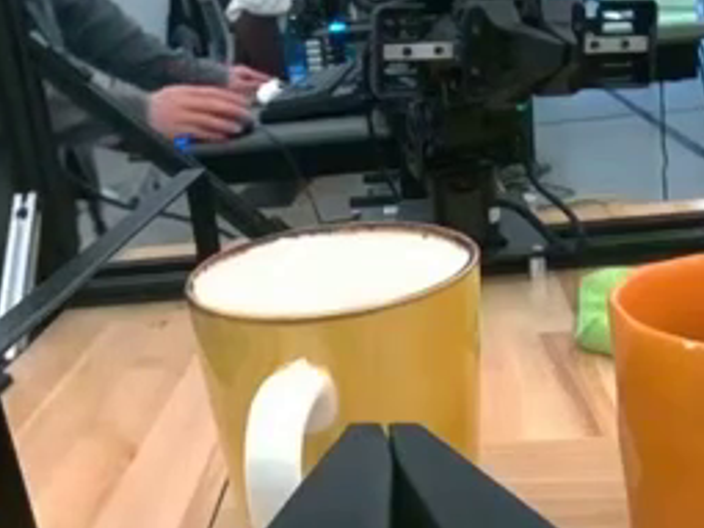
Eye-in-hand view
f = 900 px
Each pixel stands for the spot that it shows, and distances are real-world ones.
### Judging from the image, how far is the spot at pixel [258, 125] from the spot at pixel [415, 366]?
The distance is about 1.071 m.

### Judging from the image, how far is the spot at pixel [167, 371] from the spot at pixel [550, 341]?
The distance is about 0.266 m.

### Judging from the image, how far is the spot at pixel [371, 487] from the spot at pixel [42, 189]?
The distance is about 0.714 m.

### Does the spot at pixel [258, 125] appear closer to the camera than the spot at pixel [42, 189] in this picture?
No

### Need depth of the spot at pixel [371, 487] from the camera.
0.084 m, roughly.

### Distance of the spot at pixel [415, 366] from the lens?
Roughly 0.254 m.

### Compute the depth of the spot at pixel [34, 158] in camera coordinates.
About 0.731 m from the camera.

